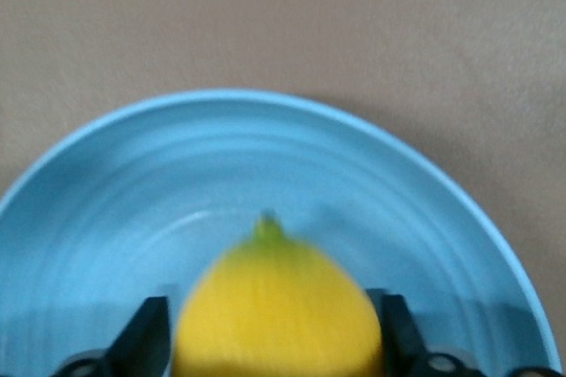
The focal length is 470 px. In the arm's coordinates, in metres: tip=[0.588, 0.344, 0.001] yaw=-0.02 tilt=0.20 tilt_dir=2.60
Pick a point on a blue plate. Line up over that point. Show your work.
Blue plate: pixel (86, 210)
Going straight down, the gripper lands at: (275, 309)
Offset right in the picture ≈ -0.067 m
Offset up in the picture ≈ 0.035 m
Picture right, in the arm's axes = (cos(yaw), sin(yaw)) = (cos(-0.02), sin(-0.02)) = (1.000, -0.020)
Picture up, in the arm's axes = (-sin(yaw), cos(yaw)) = (0.020, 1.000)
Move = offset right × picture right + offset up × picture up = -0.067 × (1.000, -0.020) + 0.035 × (0.020, 1.000) = (-0.066, 0.036) m
New position = tip + move = (0.588, 0.344) + (-0.066, 0.036) = (0.522, 0.380) m
Length of the move = √((-0.066)² + 0.036²) = 0.075 m
Lined up to begin with (within 0.02 m)? 0.075 ≥ 0.02, so no
